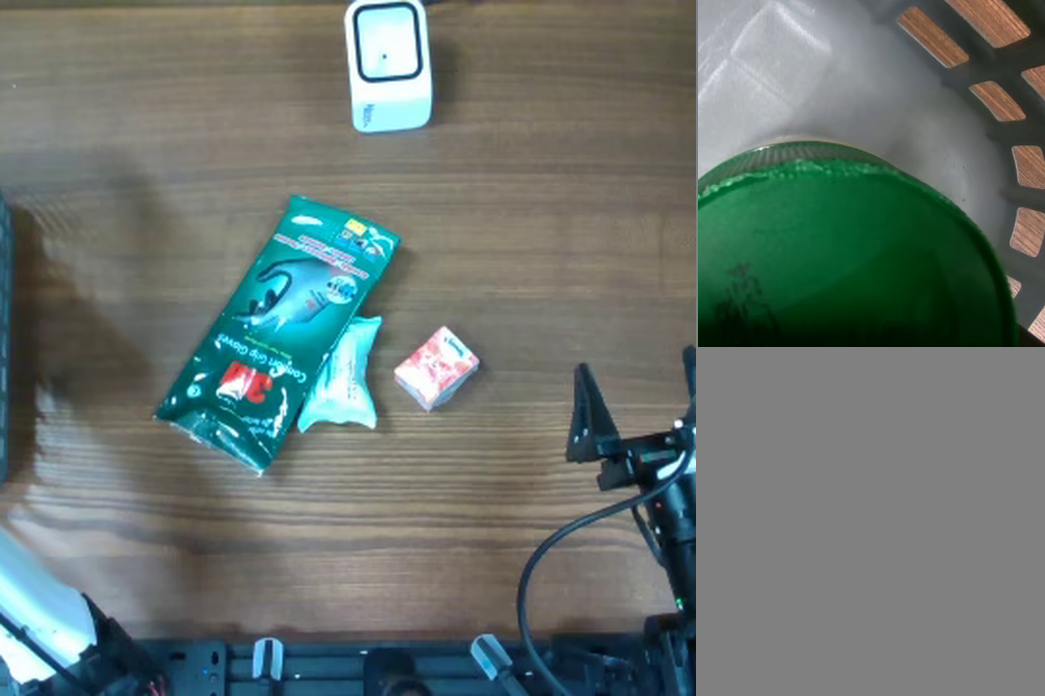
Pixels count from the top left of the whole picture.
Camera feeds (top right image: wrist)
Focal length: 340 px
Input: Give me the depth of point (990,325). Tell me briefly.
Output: I'd say 64 mm.
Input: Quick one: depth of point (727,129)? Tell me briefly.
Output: 122 mm.
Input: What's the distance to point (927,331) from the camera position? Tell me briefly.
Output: About 62 mm from the camera.
